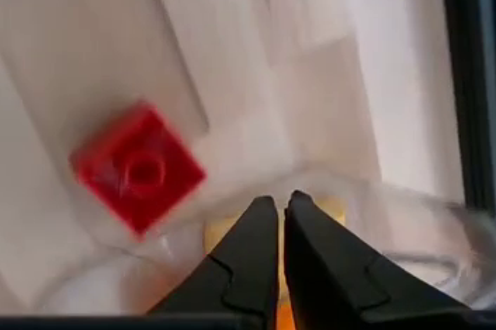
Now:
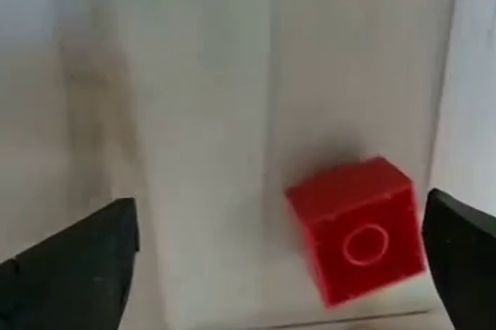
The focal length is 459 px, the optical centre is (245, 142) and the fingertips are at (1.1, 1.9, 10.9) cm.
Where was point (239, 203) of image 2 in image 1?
[36, 184]
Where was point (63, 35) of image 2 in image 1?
out of view
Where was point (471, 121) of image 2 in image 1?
[210, 41]
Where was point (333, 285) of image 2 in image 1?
[133, 217]
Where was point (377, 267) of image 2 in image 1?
[164, 189]
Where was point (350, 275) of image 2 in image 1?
[145, 205]
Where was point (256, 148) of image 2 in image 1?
[28, 132]
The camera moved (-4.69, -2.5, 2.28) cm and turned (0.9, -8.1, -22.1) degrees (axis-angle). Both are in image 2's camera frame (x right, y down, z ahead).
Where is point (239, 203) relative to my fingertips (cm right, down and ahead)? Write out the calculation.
In image 1: (36, 184)
Lens distortion: small
Without the rotation = (36, 184) rotated by (-0.9, 8.1, 22.1) degrees = (107, 123)
Shift in x = 107 - 239 = -132 px
Pixels from centre = 107 - 245 = -138 px
Depth = (focal length * move right - pixels from centre * move ahead) / shift = (459 * (-4.69) - (-138) * 2.28) / (-132) = (-2152.71 - (-314.64)) / (-132) = -1838.07 / (-132) = 13.9 cm
Right of the camera = (x - centre x) * depth / focal length = (239 - 245) * 13.9 / 459 = -0.2 cm
Down from the camera = (y - centre y) * depth / focal length = (203 - 142) * 13.9 / 459 = 1.8 cm
Offset = (right, down, depth) - fingertips = (-0.2, 1.8, 13.9) - (1.1, 1.9, 10.9) = (-1.3, -0.1, 3.0) cm
Between the fingers? no
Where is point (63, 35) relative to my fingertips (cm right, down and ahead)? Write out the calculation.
In image 1: out of view, so can't triangulate
Depth ≈ 11.3 cm
Right of the camera = (x - centre x) * depth / focal length = (63 - 245) * 11.3 / 459 = -4.5 cm
Down from the camera = (y - centre y) * depth / focal length = (35 - 142) * 11.3 / 459 = -2.6 cm
Offset = (right, down, depth) - fingertips = (-4.5, -2.6, 11.3) - (1.1, 1.9, 10.9) = (-5.6, -4.5, 0.4) cm
Between the fingers? no
